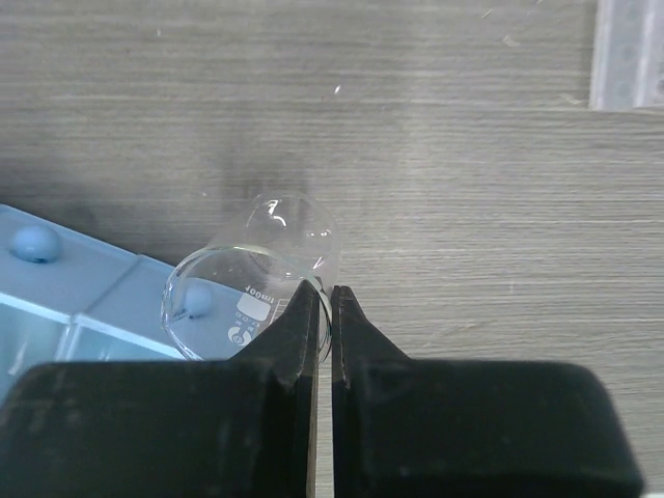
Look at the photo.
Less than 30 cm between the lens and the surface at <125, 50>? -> yep
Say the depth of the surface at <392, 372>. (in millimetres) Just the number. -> 39
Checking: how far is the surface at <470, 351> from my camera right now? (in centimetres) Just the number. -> 26.8
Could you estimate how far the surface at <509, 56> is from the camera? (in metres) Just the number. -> 0.216
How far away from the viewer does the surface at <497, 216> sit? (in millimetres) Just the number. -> 242
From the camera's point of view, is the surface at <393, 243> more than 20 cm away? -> yep
